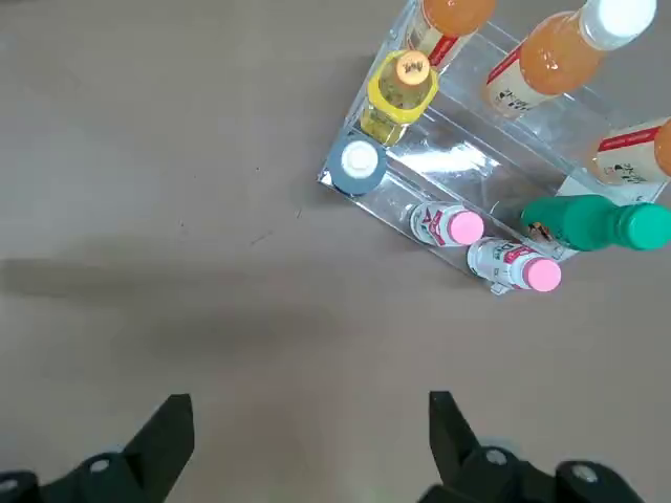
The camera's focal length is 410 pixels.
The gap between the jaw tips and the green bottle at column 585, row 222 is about 0.403 m.
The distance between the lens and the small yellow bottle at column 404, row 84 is 0.345 m.
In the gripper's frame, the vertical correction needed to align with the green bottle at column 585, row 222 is 0.055 m up.
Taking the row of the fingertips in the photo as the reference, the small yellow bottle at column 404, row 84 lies above it.
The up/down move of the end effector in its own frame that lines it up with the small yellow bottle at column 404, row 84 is 0.176 m up.
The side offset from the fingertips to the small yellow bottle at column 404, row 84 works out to 0.065 m to the right.
